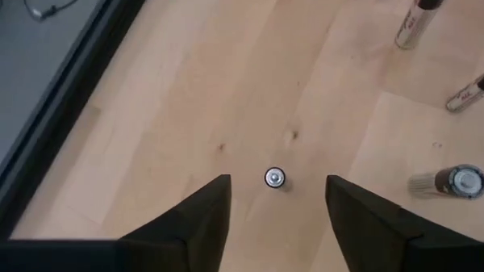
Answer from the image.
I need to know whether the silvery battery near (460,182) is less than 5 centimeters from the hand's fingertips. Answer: no
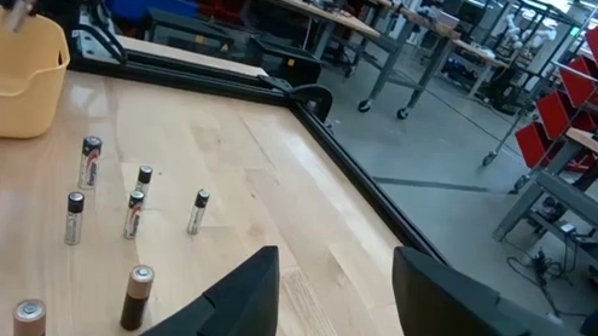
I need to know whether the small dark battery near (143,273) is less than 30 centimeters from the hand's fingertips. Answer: yes
